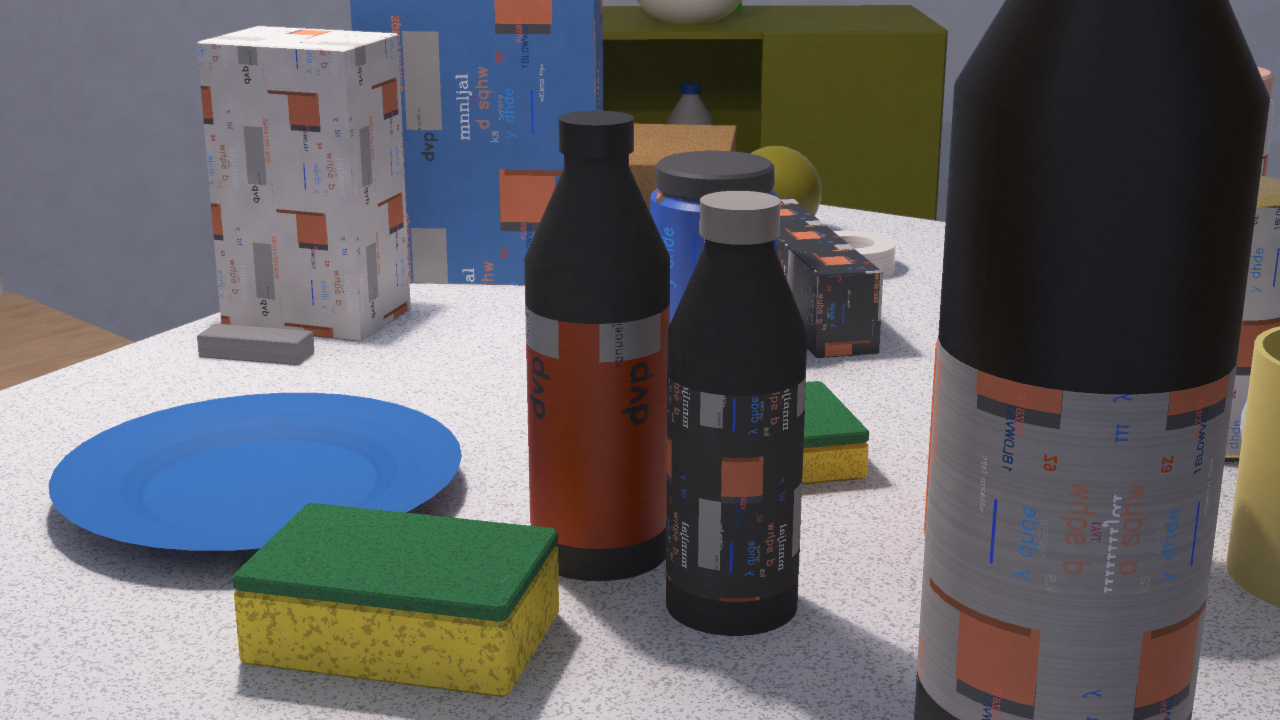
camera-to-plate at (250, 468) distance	80 cm
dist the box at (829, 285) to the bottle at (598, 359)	31 cm
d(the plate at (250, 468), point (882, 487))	30 cm
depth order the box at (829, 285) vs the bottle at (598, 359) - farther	The box
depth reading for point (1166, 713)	51 cm
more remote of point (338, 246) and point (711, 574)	Point (338, 246)
